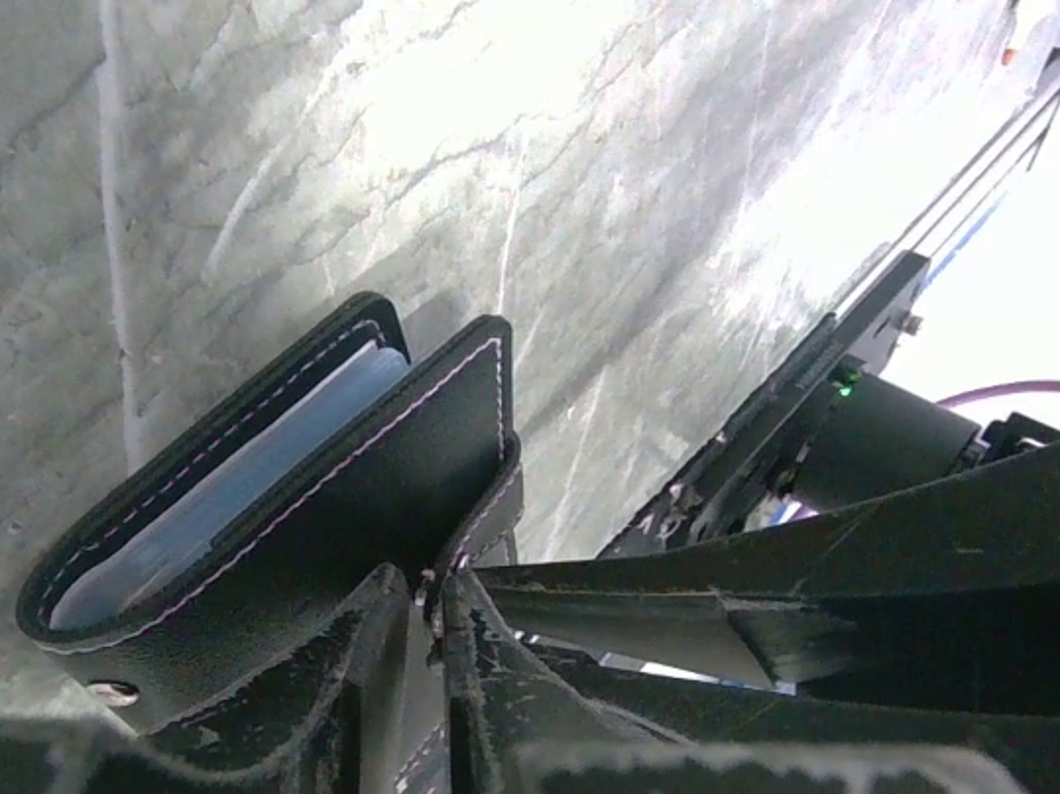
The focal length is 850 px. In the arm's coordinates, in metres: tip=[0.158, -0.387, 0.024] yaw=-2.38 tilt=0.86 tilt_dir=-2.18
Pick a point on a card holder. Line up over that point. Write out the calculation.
Card holder: at (386, 486)
Spot straight below the gripper: (342, 520)
Gap right in the image ≈ -0.006 m (measured in the arm's xy plane; from this camera angle, the point appears right of the landing spot)
Gap up in the image ≈ 0.025 m
Image right, in the arm's axes = (cos(yaw), sin(yaw)) = (cos(-2.38), sin(-2.38)) = (-0.724, -0.690)
Image up, in the arm's axes = (-sin(yaw), cos(yaw)) = (0.690, -0.724)
Move = gap right × image right + gap up × image up = -0.006 × (-0.724, -0.690) + 0.025 × (0.690, -0.724) = (0.022, -0.014) m
Goal = tip + move = (0.158, -0.387) + (0.022, -0.014) = (0.180, -0.401) m
Length of the move = √(0.022² + (-0.014)²) = 0.026 m
Lined up before the move (within 0.02 m)? 0.026 ≥ 0.02, so no
